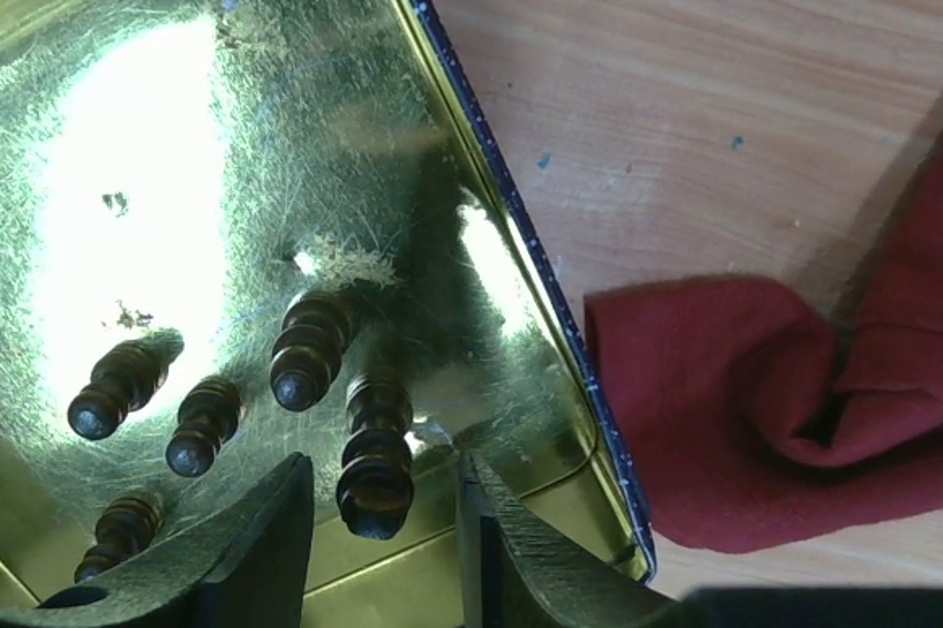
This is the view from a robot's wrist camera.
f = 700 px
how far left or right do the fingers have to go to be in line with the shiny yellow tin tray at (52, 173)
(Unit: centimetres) 7.7 cm left.
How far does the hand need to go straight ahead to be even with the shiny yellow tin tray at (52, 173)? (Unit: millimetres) 57 mm.
